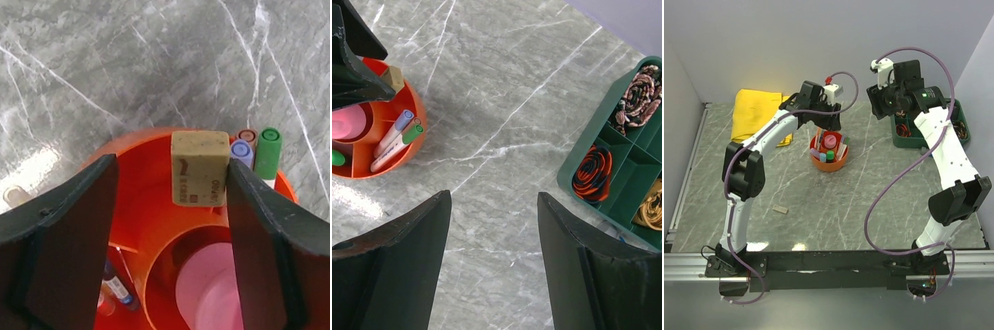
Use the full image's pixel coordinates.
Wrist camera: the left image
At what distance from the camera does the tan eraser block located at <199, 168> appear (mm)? 140 mm
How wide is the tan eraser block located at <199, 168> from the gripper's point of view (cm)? 2.1 cm
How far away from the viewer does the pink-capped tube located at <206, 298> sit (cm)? 14.6 cm
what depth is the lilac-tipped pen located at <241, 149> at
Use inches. 7.2 in
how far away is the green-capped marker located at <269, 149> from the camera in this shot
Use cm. 19.2 cm
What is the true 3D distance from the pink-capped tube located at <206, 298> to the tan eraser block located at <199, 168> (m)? 0.053 m
